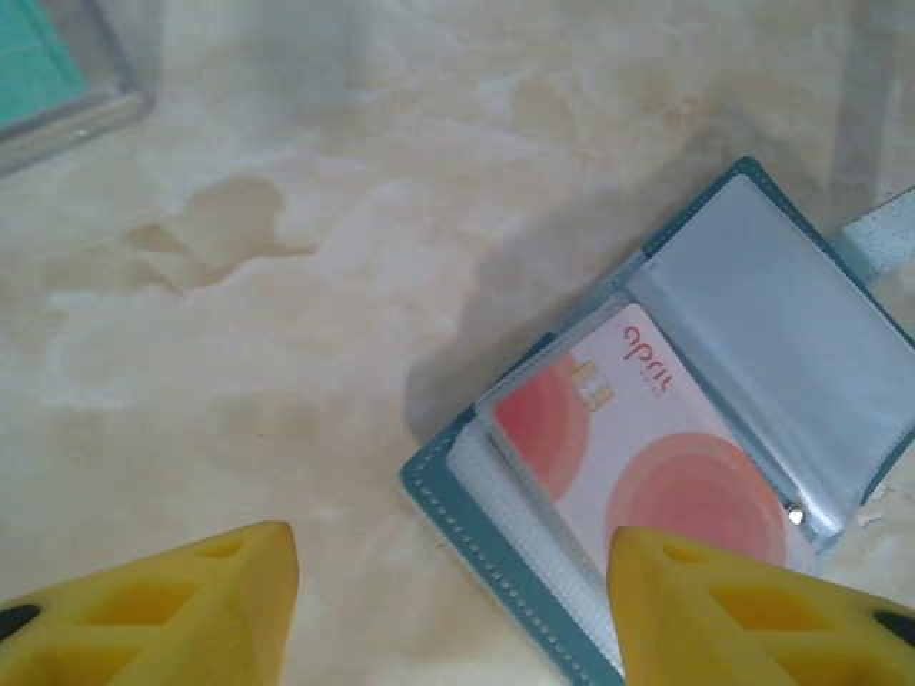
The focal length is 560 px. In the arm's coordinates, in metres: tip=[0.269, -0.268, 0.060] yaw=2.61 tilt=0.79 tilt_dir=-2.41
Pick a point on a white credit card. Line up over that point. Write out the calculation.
White credit card: at (644, 443)
Going straight down, the gripper lands at: (396, 539)
Error right in the image ≈ 0.062 m
Error up in the image ≈ 0.024 m
Image right, in the arm's axes = (cos(yaw), sin(yaw)) = (cos(2.61), sin(2.61)) = (-0.862, 0.507)
Image up, in the arm's axes = (-sin(yaw), cos(yaw)) = (-0.507, -0.862)
Move = error right × image right + error up × image up = 0.062 × (-0.862, 0.507) + 0.024 × (-0.507, -0.862) = (-0.066, 0.011) m
New position = tip + move = (0.269, -0.268) + (-0.066, 0.011) = (0.203, -0.257) m
Length of the move = √((-0.066)² + 0.011²) = 0.067 m
Lined up already (within 0.02 m)? 0.067 ≥ 0.02, so no
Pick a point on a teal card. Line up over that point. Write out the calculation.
Teal card: at (43, 63)
Going straight down, the gripper lands at: (396, 539)
Error right in the image ≈ -0.088 m
Error up in the image ≈ 0.104 m
Image right, in the arm's axes = (cos(yaw), sin(yaw)) = (cos(2.61), sin(2.61)) = (-0.862, 0.507)
Image up, in the arm's axes = (-sin(yaw), cos(yaw)) = (-0.507, -0.862)
Move = error right × image right + error up × image up = -0.088 × (-0.862, 0.507) + 0.104 × (-0.507, -0.862) = (0.023, -0.134) m
New position = tip + move = (0.269, -0.268) + (0.023, -0.134) = (0.292, -0.402) m
Length of the move = √(0.023² + (-0.134)²) = 0.136 m
Lined up already (within 0.02 m)? 0.136 ≥ 0.02, so no
